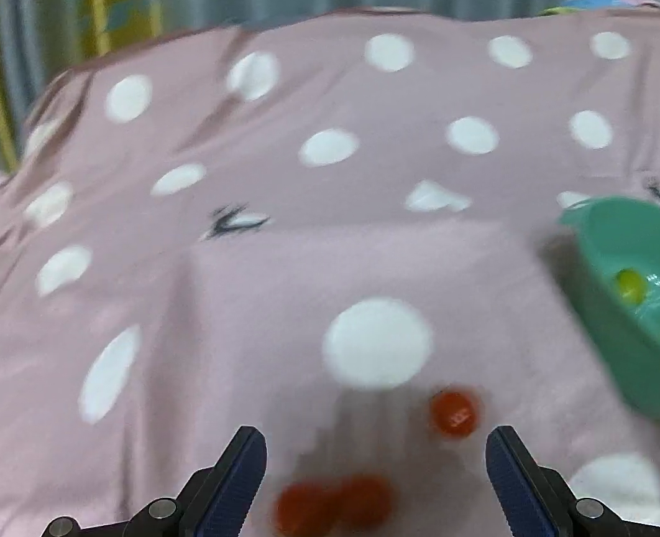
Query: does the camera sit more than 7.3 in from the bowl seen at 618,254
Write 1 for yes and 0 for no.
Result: 1
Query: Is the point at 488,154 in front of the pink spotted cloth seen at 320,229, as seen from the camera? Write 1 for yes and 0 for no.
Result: 0
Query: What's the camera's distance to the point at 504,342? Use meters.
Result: 0.225
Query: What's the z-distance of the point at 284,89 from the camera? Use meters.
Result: 0.504
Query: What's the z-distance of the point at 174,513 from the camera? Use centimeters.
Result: 6.5
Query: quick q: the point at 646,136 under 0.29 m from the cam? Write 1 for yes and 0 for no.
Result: 0
